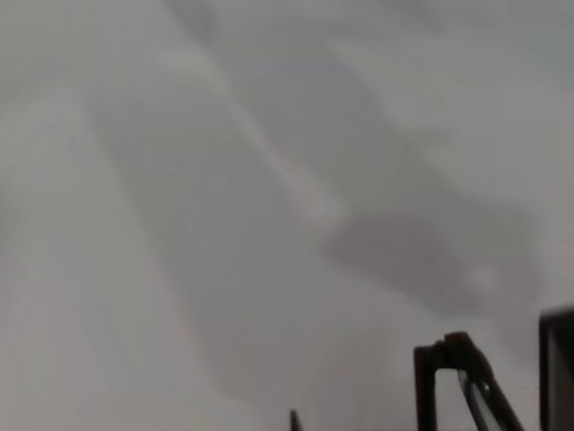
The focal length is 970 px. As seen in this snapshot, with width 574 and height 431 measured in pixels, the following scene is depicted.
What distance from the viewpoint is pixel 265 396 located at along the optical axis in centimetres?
29.6

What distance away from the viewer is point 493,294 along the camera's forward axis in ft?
1.17

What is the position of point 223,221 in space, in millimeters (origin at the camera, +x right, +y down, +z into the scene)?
(-22, 2, 346)

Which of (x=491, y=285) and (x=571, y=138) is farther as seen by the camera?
(x=571, y=138)

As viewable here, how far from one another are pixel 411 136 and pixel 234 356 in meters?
0.15

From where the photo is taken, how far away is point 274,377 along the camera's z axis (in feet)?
0.99

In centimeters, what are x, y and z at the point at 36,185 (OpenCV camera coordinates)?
(-8.4, -1.1, 33.5)

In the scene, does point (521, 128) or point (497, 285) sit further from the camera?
point (521, 128)

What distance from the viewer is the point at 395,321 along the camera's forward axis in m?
0.33

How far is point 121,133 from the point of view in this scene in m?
0.36

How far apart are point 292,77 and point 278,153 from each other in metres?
0.06

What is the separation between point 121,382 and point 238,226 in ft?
0.26

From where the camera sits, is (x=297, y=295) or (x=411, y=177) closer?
(x=297, y=295)

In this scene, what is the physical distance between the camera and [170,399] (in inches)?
11.31

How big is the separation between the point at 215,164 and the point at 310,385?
0.333 feet

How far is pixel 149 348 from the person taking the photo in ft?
0.98

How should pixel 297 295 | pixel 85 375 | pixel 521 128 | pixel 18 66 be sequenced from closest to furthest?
1. pixel 85 375
2. pixel 297 295
3. pixel 18 66
4. pixel 521 128

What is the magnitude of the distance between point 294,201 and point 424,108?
101mm

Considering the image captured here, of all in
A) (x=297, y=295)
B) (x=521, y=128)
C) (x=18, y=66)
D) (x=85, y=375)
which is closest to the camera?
(x=85, y=375)

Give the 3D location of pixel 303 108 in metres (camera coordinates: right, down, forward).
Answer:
(0.007, -0.045, 0.408)

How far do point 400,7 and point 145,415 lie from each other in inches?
11.41

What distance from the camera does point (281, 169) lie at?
375mm

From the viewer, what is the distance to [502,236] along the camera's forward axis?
1.256 ft
